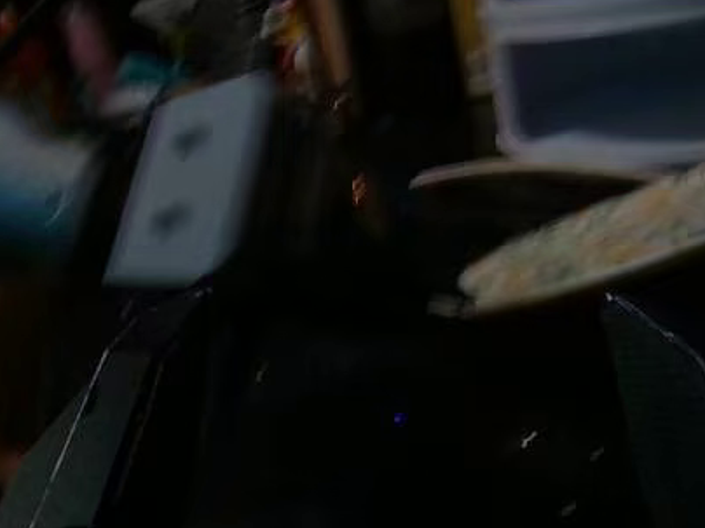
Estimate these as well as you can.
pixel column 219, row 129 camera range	17 centimeters
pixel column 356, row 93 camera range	74 centimeters
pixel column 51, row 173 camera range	19 centimeters
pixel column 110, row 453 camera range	7 centimeters
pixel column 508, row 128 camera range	52 centimeters
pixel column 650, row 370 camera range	9 centimeters
